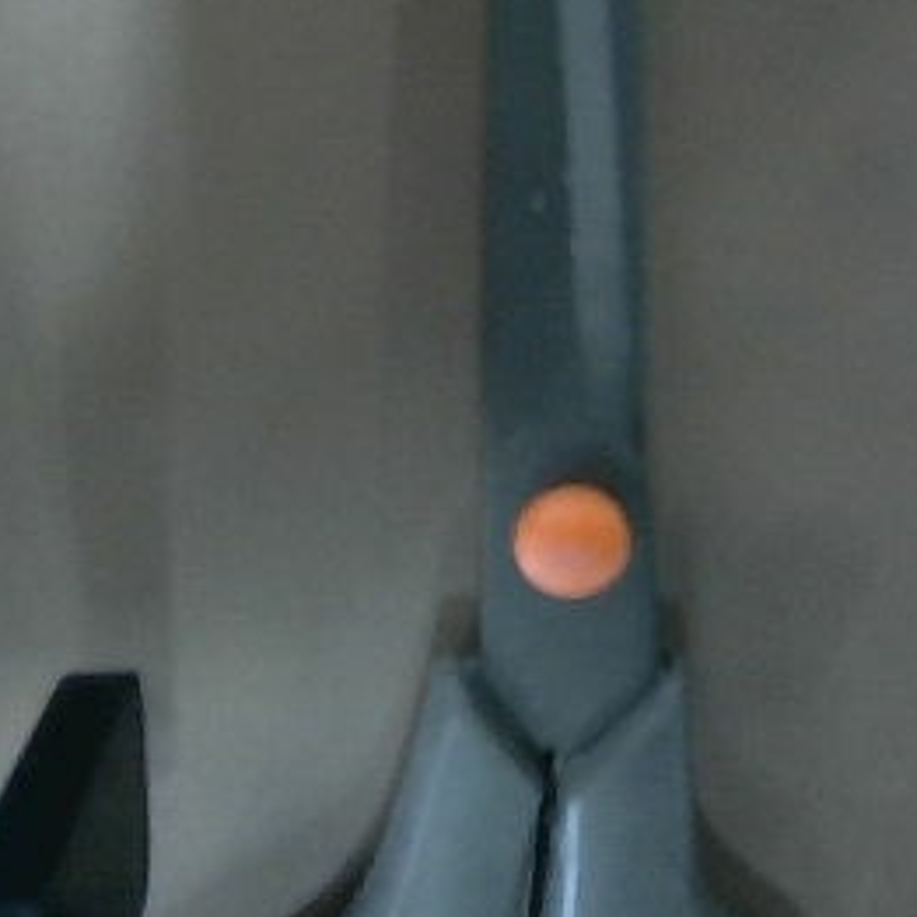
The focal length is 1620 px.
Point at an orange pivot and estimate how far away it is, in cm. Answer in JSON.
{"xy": [575, 533], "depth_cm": 14.1}
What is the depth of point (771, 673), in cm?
15.5
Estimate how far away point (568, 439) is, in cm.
14.0
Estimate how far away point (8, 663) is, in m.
0.150
